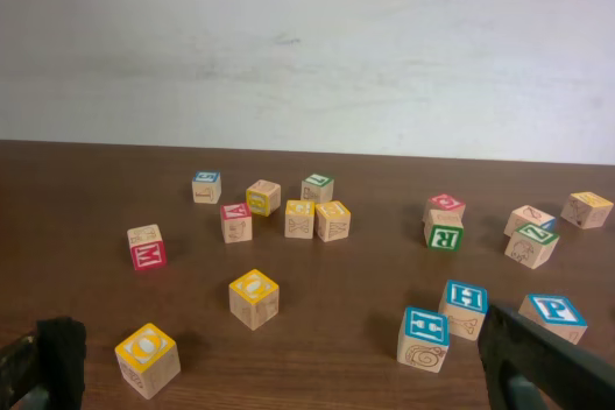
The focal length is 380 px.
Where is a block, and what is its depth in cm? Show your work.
Position in the image: (147, 355)
Edges: (127, 338), (170, 380)
Apparent size = √((170 − 127)² + (380 − 338)²) = 60 px
Physical size ≈ 4.2 cm
Depth = focal length × physical size / apparent size = 380 × 4.2 / 60 = 26.6 cm
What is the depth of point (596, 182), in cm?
54.2
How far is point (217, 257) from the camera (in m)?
0.39
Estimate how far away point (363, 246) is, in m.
0.41
